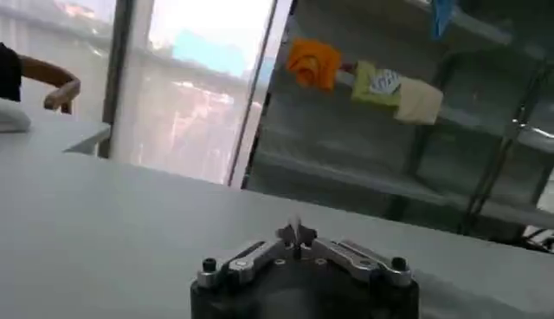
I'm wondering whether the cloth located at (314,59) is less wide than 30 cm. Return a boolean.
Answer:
True
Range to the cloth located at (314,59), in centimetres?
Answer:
98.5 cm
